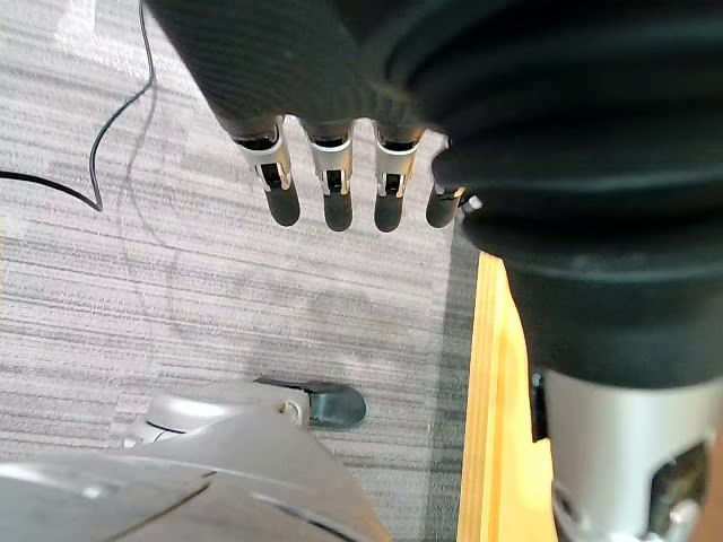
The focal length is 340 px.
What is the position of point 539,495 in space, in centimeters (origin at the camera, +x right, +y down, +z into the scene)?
(18.9, 24.1, 38.1)

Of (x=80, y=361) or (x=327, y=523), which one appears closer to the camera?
(x=327, y=523)

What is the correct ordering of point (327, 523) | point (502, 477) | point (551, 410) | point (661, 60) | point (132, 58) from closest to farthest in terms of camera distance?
point (661, 60), point (551, 410), point (327, 523), point (502, 477), point (132, 58)

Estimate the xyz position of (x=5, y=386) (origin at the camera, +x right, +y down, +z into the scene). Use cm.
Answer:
(-48.6, 14.2, 44.7)

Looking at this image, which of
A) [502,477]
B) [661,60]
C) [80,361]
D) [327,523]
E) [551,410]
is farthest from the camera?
[80,361]

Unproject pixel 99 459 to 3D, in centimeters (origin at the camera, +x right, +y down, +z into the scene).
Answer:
(-7.8, 5.2, 9.8)

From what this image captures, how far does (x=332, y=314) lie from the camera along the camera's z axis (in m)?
0.57

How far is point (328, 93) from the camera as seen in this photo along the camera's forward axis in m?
0.08

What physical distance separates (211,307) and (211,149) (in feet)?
0.88

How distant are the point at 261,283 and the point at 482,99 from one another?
0.54 metres

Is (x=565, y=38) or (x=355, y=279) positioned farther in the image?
(x=355, y=279)

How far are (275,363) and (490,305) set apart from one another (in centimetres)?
33.3

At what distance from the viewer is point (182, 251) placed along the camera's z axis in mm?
534

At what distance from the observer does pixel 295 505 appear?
0.09m

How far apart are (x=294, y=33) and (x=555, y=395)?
0.08m

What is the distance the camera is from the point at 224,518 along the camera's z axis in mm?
75

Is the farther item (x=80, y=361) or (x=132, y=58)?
(x=132, y=58)

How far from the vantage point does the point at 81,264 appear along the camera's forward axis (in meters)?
0.50

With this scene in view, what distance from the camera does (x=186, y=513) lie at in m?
0.07

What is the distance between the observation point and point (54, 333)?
1.554 feet

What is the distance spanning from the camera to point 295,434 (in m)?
0.19

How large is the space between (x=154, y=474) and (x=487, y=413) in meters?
0.37

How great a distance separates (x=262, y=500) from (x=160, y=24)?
0.11m
